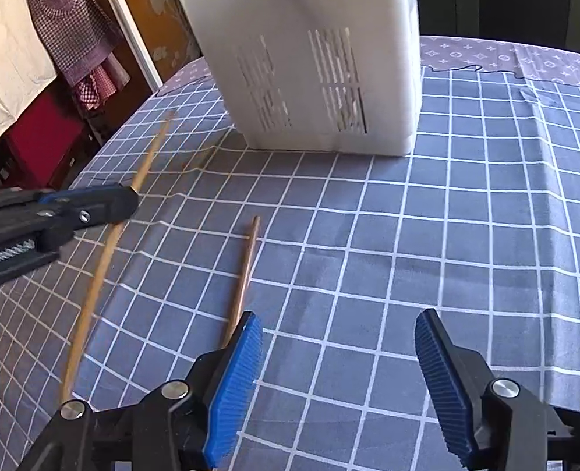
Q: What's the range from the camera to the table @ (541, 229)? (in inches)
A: Maybe 6.5 inches.
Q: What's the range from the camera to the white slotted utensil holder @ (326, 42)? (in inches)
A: Maybe 7.0 inches.
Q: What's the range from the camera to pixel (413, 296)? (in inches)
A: Maybe 6.6 inches.
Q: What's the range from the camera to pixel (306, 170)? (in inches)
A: Maybe 9.7 inches.
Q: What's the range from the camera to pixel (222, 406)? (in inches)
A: Maybe 3.0 inches.
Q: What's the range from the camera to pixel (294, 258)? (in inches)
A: Maybe 8.0 inches.
